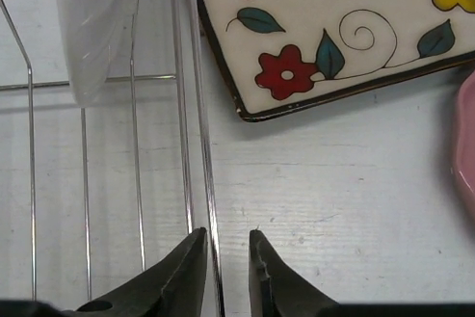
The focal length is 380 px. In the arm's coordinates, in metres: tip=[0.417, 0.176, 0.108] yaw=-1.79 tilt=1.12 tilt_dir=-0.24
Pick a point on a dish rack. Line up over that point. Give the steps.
Dish rack: at (76, 196)
Spot straight below the gripper: (228, 257)
Error right in the picture ≈ -0.096 m
Error up in the picture ≈ 0.037 m
Picture right, in the arm's axes = (cos(yaw), sin(yaw)) = (cos(-1.79), sin(-1.79)) = (-0.217, -0.976)
Picture up, in the arm's axes = (-sin(yaw), cos(yaw)) = (0.976, -0.217)
Move = error right * picture right + error up * picture up = -0.096 * (-0.217, -0.976) + 0.037 * (0.976, -0.217) = (0.057, 0.086) m
Target = tip + move = (0.417, 0.176) + (0.057, 0.086) = (0.474, 0.262) m
Length of the move = sqrt(0.057^2 + 0.086^2) = 0.103 m
Lined up to begin with (within 0.02 m)? 0.103 >= 0.02, so no
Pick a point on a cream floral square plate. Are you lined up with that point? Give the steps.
Cream floral square plate: at (305, 33)
Spot straight below the gripper: (228, 257)
Error right in the picture ≈ 0.050 m
Error up in the picture ≈ 0.144 m
Picture right, in the arm's axes = (cos(yaw), sin(yaw)) = (cos(-1.79), sin(-1.79)) = (-0.217, -0.976)
Picture up, in the arm's axes = (-sin(yaw), cos(yaw)) = (0.976, -0.217)
Move = error right * picture right + error up * picture up = 0.050 * (-0.217, -0.976) + 0.144 * (0.976, -0.217) = (0.130, -0.080) m
Target = tip + move = (0.417, 0.176) + (0.130, -0.080) = (0.547, 0.096) m
Length of the move = sqrt(0.130^2 + (-0.080)^2) = 0.153 m
Lined up (within 0.02 m)? 0.153 >= 0.02, so no
